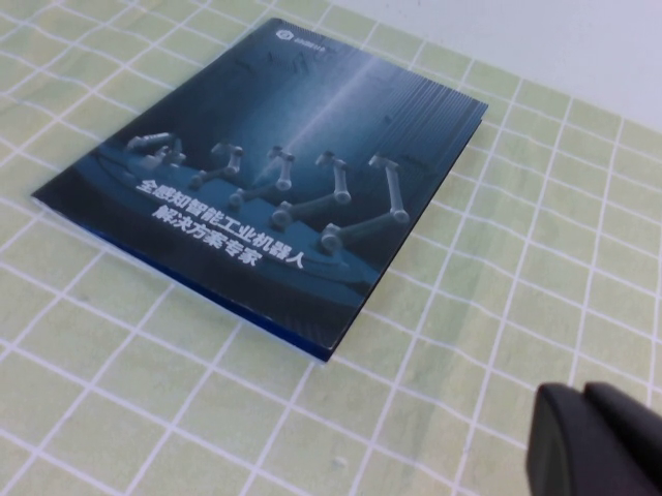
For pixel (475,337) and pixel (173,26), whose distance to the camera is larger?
pixel (173,26)
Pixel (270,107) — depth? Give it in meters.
0.465
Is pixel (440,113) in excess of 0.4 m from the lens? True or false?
true
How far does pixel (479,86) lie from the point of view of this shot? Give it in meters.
0.554
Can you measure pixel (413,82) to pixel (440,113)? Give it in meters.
0.040
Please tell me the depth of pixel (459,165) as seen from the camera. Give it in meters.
0.485
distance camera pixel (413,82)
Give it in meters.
0.525
